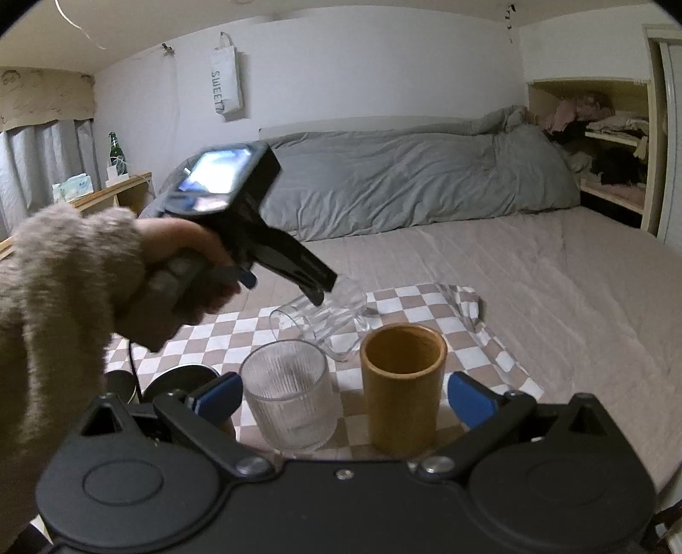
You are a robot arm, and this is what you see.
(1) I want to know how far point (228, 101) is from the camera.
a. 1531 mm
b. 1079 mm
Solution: b
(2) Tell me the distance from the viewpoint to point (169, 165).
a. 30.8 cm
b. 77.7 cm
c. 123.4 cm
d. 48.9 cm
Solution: c
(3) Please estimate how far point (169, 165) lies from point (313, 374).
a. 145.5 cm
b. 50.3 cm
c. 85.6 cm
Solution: a
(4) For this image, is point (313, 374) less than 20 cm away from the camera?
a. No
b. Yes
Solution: a
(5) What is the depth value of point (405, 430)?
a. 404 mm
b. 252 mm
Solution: b
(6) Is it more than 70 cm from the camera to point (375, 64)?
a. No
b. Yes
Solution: b
